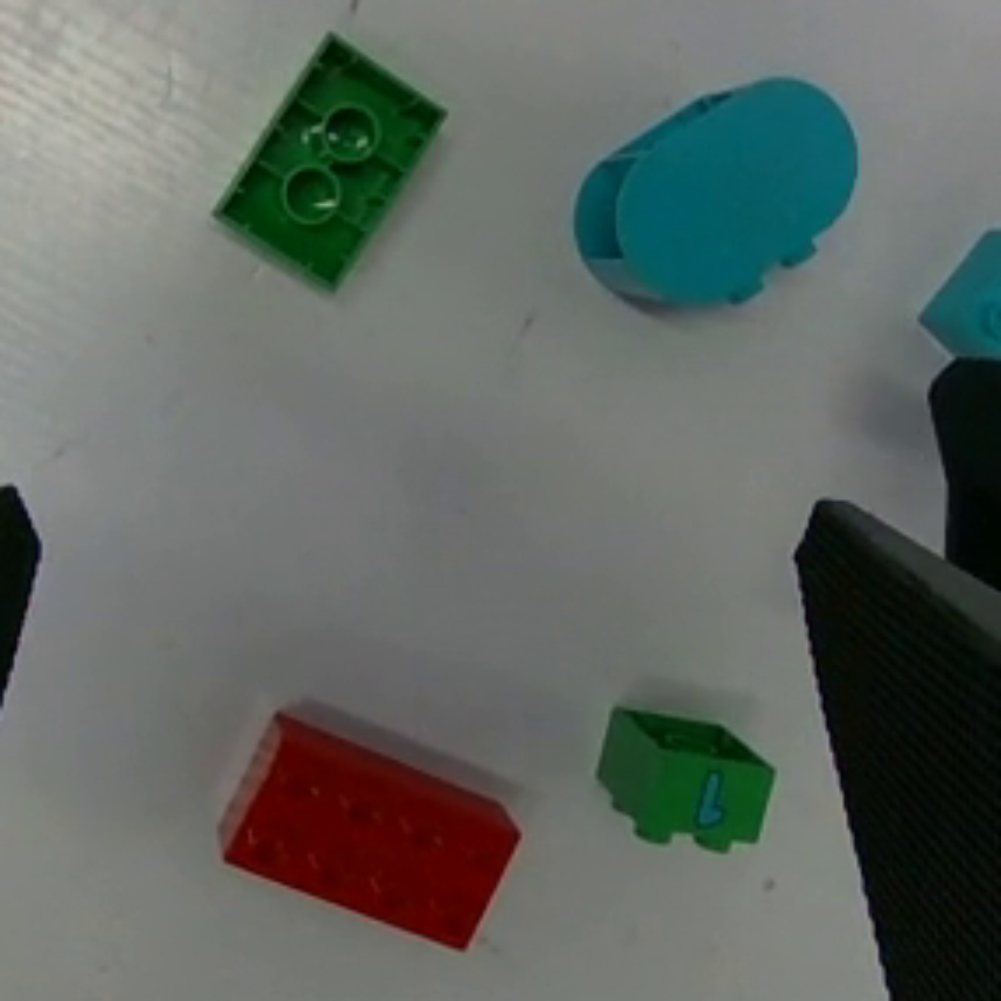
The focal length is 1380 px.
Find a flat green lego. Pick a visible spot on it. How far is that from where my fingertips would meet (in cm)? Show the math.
Where the fingertips would meet: pixel (409, 518), depth ≈ 14.9 cm
Flat green lego: pixel (334, 159), depth ≈ 29.7 cm
Ahead = object depth − fingertip depth = 29.7 − 14.9 = 14.8 cm
Right of the fingertips ≈ -2.2 cm
Down from the fingertips ≈ -6.0 cm
Distance = √(ahead² + right² + down²) = √(14.8² + (-2.2)² + (-6.0)²) = 16.1 cm
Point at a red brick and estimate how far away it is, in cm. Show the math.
Position in the image: (369, 827)
Edges: (243, 783), (496, 884)
Size in pixels = √((496 − 243)² + (884 − 783)²) = 272 px
Real size ≈ 6.5 cm
Distance from the camera = focal length × real size / size in pixels = 1380 × 6.5 / 272 = 33.0 cm
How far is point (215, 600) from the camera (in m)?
0.318
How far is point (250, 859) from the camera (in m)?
0.308
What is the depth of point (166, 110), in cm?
30.7
